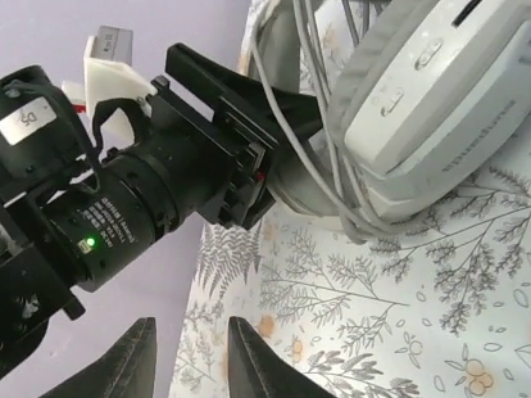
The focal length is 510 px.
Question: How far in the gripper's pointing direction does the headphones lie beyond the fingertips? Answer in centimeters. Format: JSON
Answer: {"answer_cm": 9.8}

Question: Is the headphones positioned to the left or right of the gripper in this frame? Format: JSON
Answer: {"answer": "right"}

